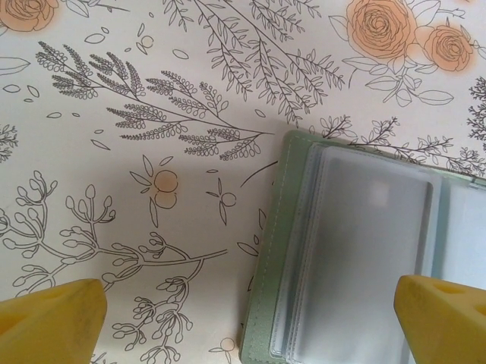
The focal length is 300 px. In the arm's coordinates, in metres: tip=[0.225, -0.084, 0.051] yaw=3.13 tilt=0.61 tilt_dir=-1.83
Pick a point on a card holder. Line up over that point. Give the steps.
Card holder: at (357, 251)
Going straight down, the gripper lands at: (236, 271)
Error right in the image ≈ 0.052 m
Error up in the image ≈ 0.008 m
Image right, in the arm's axes = (cos(yaw), sin(yaw)) = (cos(3.13), sin(3.13)) = (-1.000, 0.012)
Image up, in the arm's axes = (-sin(yaw), cos(yaw)) = (-0.012, -1.000)
Move = error right × image right + error up × image up = 0.052 × (-1.000, 0.012) + 0.008 × (-0.012, -1.000) = (-0.052, -0.007) m
New position = tip + move = (0.225, -0.084) + (-0.052, -0.007) = (0.173, -0.091) m
Length of the move = √((-0.052)² + (-0.007)²) = 0.052 m
Lined up to begin with (within 0.02 m)? 0.052 ≥ 0.02, so no
